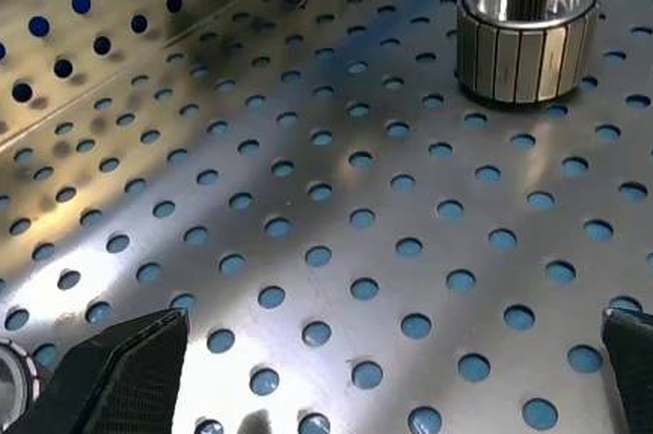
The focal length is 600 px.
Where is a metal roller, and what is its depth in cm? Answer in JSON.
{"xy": [528, 15], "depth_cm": 15.3}
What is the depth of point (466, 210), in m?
0.143
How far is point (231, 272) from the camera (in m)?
0.144
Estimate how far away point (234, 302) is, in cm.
13.8
